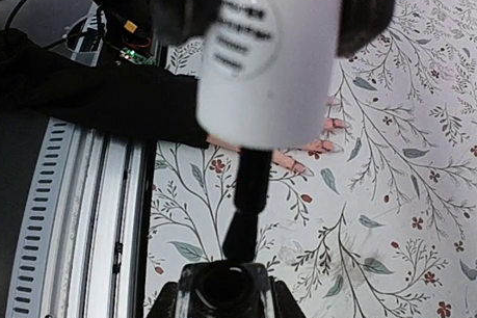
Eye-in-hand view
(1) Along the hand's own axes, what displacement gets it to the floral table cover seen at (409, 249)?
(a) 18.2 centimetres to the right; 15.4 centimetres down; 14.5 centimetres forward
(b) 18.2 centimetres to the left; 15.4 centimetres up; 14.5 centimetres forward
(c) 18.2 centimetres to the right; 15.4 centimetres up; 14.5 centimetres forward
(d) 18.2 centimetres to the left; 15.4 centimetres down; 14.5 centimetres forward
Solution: a
